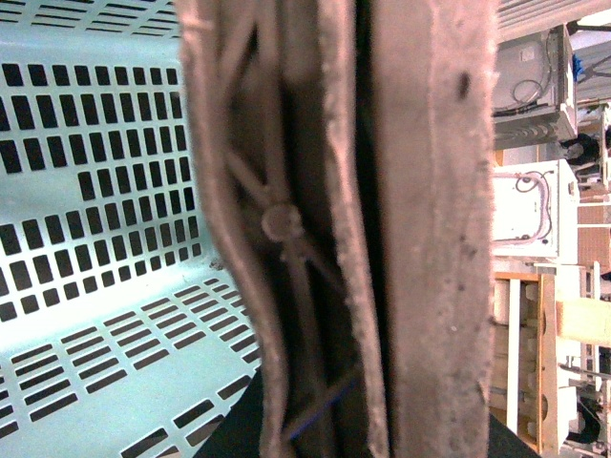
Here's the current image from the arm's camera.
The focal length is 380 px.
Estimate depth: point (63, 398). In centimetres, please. 23.5 centimetres
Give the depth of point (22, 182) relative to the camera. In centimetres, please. 25.5 centimetres
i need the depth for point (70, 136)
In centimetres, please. 26.6 centimetres
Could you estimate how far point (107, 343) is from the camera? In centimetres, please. 28.1 centimetres
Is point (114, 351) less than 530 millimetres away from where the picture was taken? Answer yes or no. yes
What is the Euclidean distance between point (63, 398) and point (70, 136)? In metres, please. 0.175 metres
